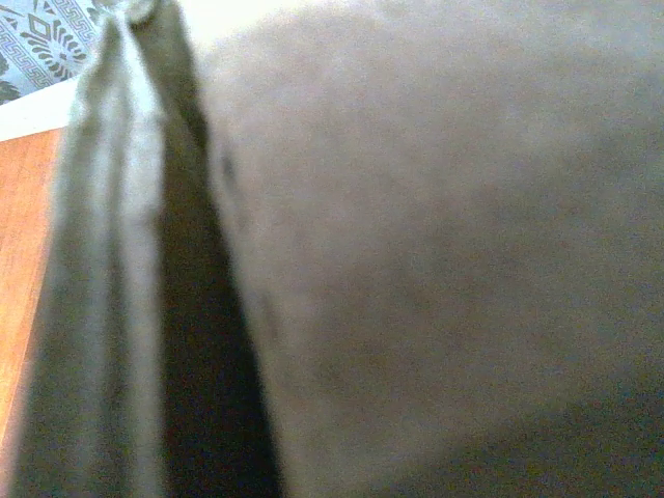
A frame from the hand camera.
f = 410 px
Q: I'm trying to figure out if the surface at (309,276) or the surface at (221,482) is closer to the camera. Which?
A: surface at (221,482)
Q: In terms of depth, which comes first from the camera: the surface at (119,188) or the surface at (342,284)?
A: surface at (342,284)
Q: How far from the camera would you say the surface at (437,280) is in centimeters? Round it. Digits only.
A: 19
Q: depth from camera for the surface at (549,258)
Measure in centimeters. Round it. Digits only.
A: 18
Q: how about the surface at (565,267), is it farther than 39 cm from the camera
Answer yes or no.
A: No
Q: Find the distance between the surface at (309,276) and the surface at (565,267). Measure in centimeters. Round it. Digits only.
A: 12
